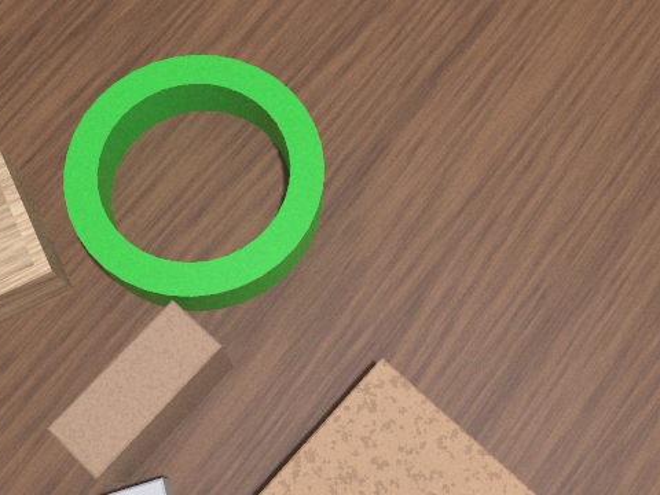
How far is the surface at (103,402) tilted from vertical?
90°.
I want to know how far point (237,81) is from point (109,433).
15 cm.
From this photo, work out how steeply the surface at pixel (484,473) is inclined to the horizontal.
0°.
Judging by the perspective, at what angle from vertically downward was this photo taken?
18°.
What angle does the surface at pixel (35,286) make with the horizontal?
89°.
